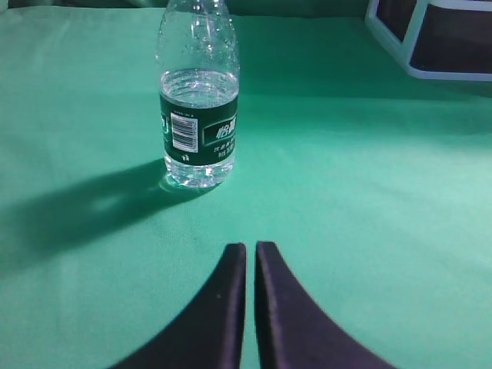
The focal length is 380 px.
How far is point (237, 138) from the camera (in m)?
0.390
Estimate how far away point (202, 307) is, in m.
0.081
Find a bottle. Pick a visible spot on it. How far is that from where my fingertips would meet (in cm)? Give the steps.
Where the fingertips would meet: at (253, 271), depth ≈ 12.0 cm
Bottle: at (197, 55), depth ≈ 25.7 cm
Forward = object depth - fingertip depth = 25.7 - 12.0 = 13.7 cm
Right of the fingertips ≈ -3.5 cm
Down from the fingertips ≈ -11.1 cm
Distance = √(forward² + right² + down²) = √(13.7² + (-3.5)² + (-11.1)²) = 18.0 cm
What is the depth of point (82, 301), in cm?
24.5
